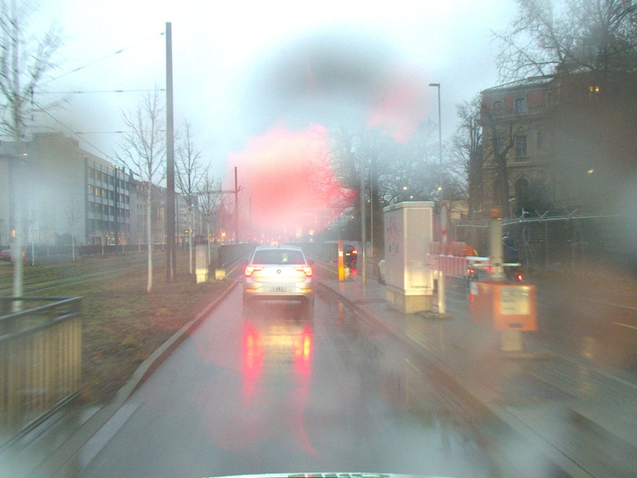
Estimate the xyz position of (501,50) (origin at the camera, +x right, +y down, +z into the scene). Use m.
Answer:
(1.26, -1.24, 4.48)

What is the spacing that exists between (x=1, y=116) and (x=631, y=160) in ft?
27.3

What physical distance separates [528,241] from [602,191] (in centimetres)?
57

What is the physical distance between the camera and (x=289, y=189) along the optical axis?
47.0 feet

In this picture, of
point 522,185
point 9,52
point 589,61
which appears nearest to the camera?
point 589,61

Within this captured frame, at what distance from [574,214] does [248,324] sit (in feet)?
34.8

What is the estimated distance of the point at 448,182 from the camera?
1105 cm

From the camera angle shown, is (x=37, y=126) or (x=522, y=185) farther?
(x=37, y=126)

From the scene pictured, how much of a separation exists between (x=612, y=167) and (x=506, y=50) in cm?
108

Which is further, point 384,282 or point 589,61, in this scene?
point 384,282

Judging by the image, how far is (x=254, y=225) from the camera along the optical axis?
14285 mm

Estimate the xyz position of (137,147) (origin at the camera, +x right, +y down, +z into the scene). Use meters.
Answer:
(-5.30, -2.56, 18.74)

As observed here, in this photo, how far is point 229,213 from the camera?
5875 centimetres

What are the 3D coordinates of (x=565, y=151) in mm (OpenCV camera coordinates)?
(1632, -548, 4278)

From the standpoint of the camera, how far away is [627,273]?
4.26 metres

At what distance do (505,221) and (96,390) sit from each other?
5.42 metres

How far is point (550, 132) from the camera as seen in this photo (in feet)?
14.6

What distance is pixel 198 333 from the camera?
10.9 meters

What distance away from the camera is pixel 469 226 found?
32.8ft

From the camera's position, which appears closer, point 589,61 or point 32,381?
point 589,61

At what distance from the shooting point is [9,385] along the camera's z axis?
4.32m

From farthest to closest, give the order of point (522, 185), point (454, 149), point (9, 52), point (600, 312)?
point (454, 149)
point (9, 52)
point (522, 185)
point (600, 312)

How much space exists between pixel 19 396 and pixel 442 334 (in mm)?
8362
